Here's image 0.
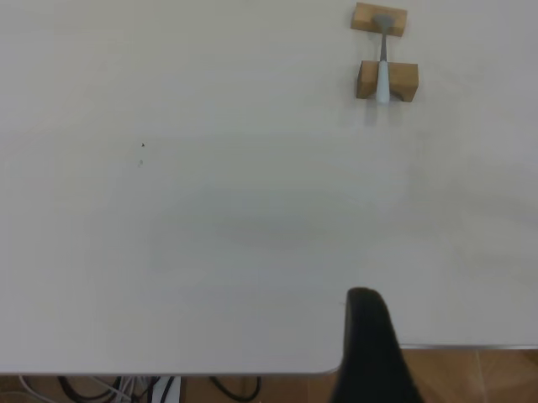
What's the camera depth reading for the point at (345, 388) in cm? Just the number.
8.3
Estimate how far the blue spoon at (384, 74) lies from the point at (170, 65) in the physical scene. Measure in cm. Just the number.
24.0
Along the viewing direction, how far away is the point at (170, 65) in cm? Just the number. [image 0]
59.3
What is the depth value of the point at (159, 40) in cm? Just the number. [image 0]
60.8
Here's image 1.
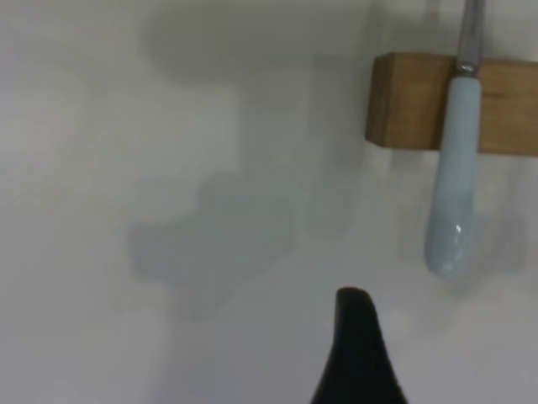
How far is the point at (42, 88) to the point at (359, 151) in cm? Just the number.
12.4
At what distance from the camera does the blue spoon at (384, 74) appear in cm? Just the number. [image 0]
54.7
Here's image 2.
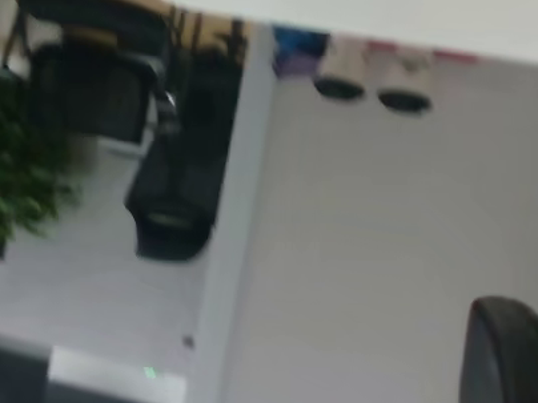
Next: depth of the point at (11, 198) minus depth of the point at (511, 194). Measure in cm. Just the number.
408.2
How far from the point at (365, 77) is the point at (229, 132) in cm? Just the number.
211.6
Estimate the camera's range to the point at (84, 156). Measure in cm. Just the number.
542.6
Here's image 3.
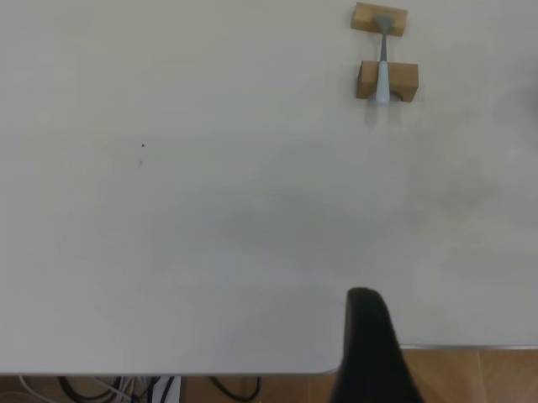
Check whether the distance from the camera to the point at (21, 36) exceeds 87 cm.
no
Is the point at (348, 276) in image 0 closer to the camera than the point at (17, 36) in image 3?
yes
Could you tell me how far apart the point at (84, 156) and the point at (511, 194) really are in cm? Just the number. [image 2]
430.6
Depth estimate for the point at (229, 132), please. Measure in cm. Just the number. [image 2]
352.4
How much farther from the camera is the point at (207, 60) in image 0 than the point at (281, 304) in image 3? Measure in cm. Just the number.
12.0
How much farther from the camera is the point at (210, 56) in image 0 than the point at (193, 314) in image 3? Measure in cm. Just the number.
12.7
